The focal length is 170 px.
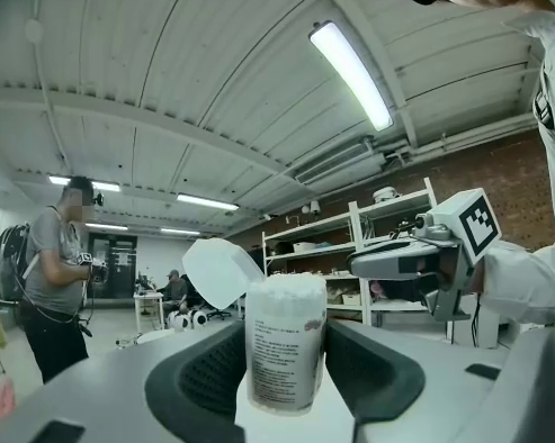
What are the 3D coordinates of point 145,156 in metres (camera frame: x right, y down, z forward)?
(-2.130, -1.085, 2.357)

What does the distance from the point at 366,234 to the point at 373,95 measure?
2.05 m

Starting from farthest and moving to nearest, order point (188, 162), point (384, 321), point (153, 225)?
1. point (153, 225)
2. point (188, 162)
3. point (384, 321)

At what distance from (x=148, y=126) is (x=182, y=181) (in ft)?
5.66

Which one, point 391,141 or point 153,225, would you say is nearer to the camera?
point 391,141

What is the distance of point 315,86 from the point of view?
158.8cm

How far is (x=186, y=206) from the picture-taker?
4.39m

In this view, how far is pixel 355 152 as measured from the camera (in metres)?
2.39

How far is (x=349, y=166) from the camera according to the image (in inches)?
103.06

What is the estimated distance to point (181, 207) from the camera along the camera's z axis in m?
4.46

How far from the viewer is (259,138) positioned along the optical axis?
2.38m

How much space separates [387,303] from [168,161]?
3998 millimetres

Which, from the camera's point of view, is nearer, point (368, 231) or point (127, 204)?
point (368, 231)

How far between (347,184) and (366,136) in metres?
1.41

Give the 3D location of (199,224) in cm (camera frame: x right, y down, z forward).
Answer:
(-278.2, 7.1, 588.6)

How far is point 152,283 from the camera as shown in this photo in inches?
167.16

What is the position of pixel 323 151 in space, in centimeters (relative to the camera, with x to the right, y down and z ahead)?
(74.8, -117.2, 269.1)

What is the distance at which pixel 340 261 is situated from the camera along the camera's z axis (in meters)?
3.03

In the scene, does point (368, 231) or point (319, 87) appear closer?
point (319, 87)

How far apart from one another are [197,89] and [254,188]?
7.657 feet

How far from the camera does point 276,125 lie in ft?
7.06

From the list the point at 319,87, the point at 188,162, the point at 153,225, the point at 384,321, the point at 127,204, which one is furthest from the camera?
the point at 153,225

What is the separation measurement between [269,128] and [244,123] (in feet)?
1.11
